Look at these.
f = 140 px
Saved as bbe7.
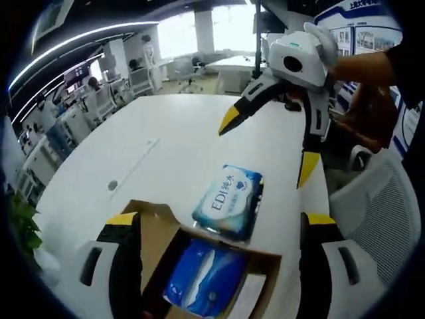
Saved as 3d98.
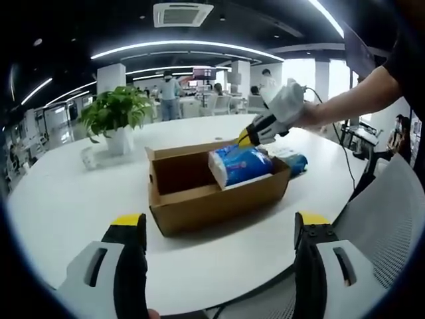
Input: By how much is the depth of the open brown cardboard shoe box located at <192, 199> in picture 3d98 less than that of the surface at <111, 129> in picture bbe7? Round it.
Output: 40 centimetres
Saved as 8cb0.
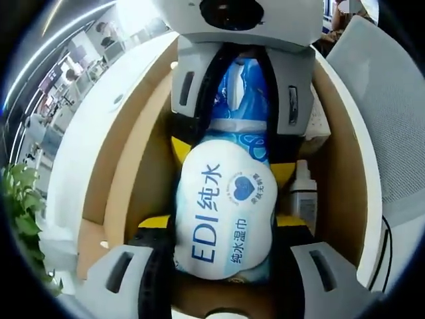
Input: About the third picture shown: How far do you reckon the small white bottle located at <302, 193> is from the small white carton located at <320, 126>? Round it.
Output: 6 centimetres
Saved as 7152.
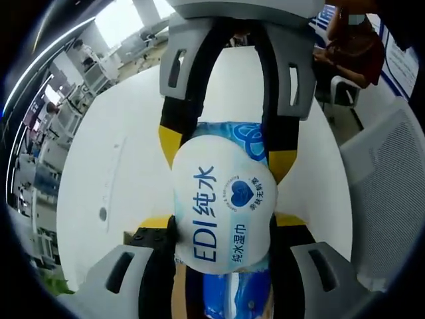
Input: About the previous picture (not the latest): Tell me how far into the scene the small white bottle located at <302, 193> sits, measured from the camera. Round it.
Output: 11 centimetres
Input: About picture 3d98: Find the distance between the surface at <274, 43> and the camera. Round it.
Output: 374 centimetres
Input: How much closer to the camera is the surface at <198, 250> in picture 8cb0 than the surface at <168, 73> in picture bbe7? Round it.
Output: 363 centimetres
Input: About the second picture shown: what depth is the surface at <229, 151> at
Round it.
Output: 33 centimetres
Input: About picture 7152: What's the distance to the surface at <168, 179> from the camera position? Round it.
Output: 28 centimetres
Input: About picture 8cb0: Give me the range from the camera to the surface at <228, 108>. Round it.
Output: 13 centimetres
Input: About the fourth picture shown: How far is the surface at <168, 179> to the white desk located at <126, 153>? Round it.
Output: 17 centimetres
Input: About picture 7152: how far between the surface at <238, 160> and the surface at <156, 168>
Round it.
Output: 26 centimetres
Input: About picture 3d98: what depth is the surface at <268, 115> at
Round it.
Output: 29 centimetres
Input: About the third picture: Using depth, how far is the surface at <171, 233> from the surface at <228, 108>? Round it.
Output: 12 centimetres
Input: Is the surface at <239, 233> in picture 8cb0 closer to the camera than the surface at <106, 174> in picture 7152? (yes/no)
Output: yes
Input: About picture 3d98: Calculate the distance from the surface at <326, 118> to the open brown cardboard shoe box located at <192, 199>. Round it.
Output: 29 centimetres
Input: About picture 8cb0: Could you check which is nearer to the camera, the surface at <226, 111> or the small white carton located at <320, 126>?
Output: the small white carton located at <320, 126>
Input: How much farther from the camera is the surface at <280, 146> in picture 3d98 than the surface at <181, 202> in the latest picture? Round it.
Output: 53 centimetres
